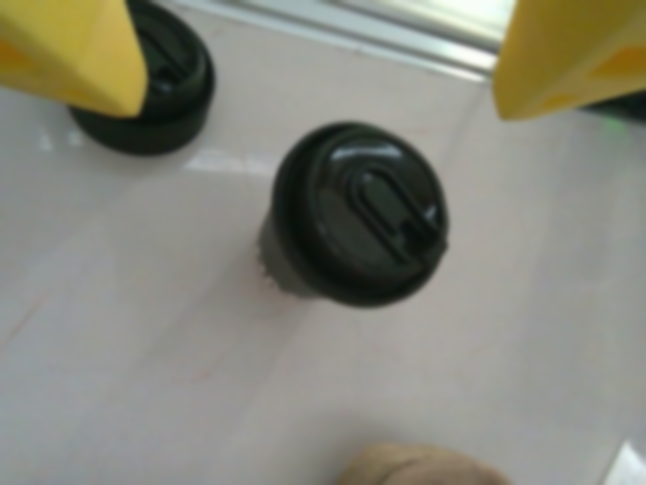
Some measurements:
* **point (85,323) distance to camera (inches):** 9
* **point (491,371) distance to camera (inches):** 13
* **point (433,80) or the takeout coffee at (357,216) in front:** takeout coffee at (357,216)
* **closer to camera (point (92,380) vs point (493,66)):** point (92,380)
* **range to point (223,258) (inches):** 10
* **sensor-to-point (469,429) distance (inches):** 12
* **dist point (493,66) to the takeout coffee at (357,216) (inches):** 13
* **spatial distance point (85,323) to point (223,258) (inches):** 3
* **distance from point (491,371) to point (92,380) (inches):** 11
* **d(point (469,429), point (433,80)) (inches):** 12
